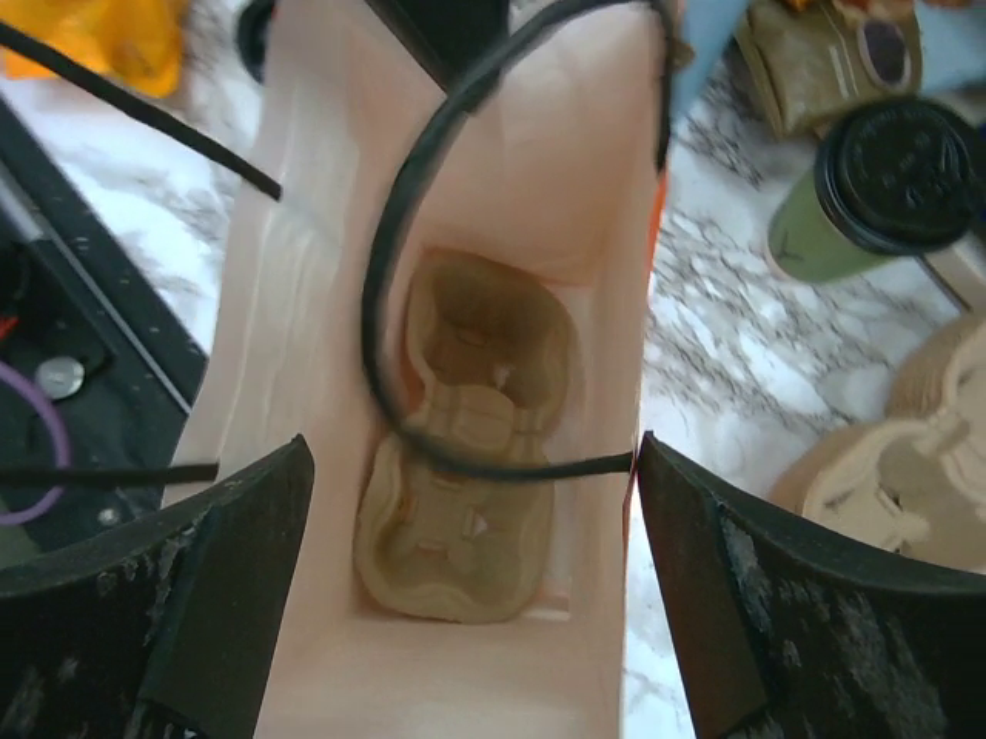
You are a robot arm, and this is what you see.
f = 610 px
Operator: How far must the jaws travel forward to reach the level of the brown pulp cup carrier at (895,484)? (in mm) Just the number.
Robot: 94
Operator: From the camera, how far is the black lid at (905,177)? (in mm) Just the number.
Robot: 313
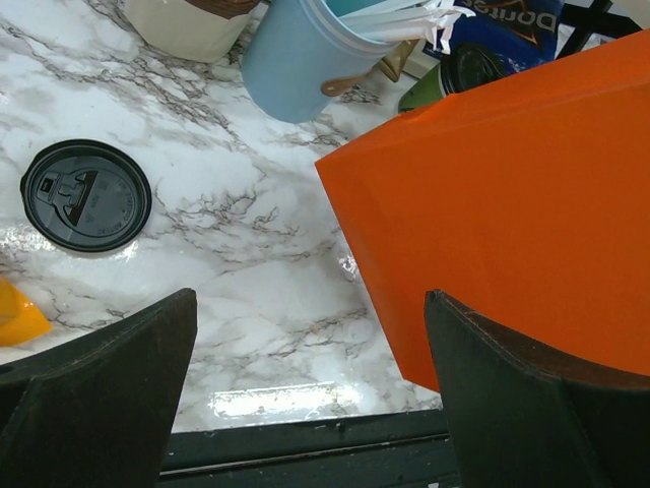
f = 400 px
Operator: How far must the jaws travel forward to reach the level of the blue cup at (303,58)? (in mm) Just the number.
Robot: 263
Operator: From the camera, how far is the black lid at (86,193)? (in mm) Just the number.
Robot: 329
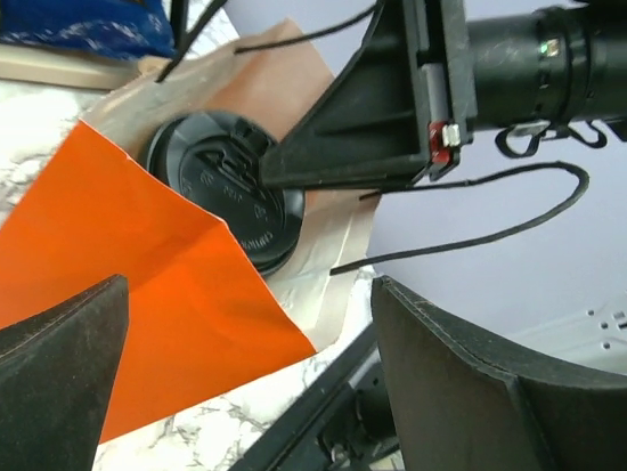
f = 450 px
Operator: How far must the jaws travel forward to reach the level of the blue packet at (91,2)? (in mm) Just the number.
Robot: 399
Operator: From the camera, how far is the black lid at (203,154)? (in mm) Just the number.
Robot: 206
